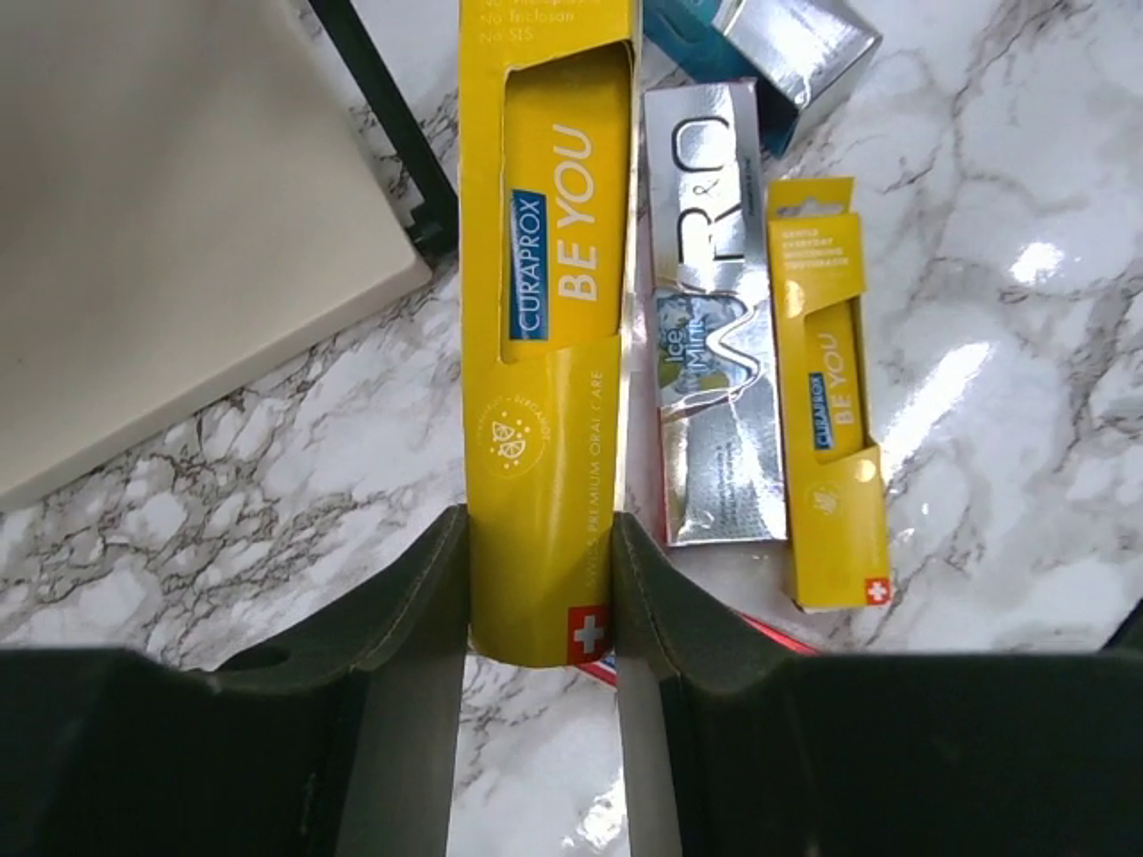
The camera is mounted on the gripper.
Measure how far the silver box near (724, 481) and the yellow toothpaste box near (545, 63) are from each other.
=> 17.1 centimetres
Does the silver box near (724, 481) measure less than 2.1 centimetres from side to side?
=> nope
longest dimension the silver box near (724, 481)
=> 18.3 centimetres
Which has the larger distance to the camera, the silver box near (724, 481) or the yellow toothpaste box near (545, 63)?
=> the silver box
